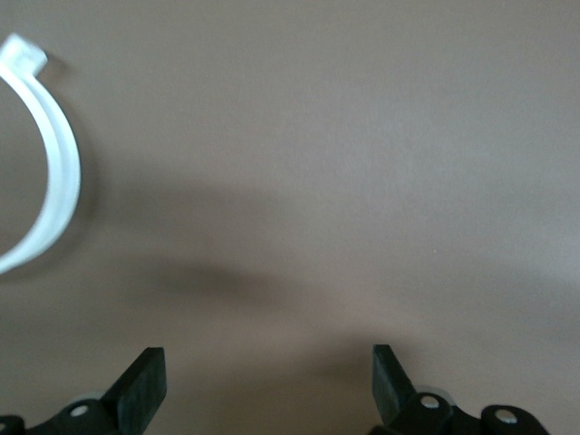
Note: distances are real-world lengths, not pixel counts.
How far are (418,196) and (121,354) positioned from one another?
0.852 ft

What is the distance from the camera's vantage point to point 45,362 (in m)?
0.27

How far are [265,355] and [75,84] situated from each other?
0.24 metres

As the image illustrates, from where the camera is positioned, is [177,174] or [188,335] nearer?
[177,174]

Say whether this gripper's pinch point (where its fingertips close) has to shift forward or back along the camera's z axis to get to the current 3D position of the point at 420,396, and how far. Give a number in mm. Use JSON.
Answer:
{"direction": "back", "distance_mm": 56}

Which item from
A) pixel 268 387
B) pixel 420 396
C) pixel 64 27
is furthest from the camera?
pixel 268 387

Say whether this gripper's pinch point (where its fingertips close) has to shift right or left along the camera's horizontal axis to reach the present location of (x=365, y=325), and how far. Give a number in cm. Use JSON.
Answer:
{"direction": "right", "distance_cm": 6.9}

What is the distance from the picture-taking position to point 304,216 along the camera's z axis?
26.4cm

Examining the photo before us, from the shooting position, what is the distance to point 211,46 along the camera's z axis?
24.0 centimetres

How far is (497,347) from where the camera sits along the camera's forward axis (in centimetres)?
29.6

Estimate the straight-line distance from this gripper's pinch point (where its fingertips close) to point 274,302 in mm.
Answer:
109

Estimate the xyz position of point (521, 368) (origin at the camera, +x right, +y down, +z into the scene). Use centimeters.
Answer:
(19.8, 12.7, 30.1)

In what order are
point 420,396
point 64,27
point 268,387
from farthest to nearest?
point 268,387
point 64,27
point 420,396

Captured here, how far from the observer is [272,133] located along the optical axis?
253 mm

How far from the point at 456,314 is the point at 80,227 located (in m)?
0.30

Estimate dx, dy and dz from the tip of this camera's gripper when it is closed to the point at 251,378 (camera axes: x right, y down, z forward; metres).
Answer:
(-0.023, 0.064, 0.118)

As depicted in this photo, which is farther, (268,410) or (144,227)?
(268,410)

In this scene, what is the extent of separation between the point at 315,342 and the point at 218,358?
0.08m

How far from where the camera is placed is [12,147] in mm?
240

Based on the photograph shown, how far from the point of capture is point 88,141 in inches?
9.58

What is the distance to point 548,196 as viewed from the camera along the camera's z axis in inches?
10.92

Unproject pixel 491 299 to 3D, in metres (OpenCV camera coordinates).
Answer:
(0.164, 0.065, 0.288)

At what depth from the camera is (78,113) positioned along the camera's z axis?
0.24m

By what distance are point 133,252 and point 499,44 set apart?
0.31 meters

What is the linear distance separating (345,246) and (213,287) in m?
0.11

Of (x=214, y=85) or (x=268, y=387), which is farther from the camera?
(x=268, y=387)

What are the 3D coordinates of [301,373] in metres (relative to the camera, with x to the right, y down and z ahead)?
(0.007, 0.124, 0.285)
